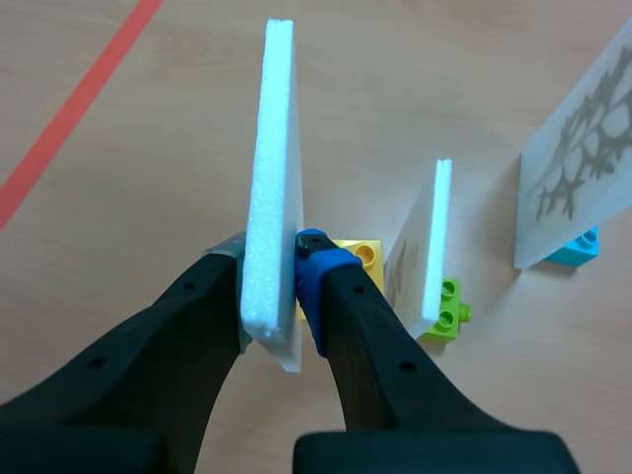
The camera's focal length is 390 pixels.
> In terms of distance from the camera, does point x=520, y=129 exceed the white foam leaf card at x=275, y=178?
yes
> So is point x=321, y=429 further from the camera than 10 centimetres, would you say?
yes
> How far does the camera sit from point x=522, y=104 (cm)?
29.6 centimetres
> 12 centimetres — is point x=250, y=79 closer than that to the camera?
no
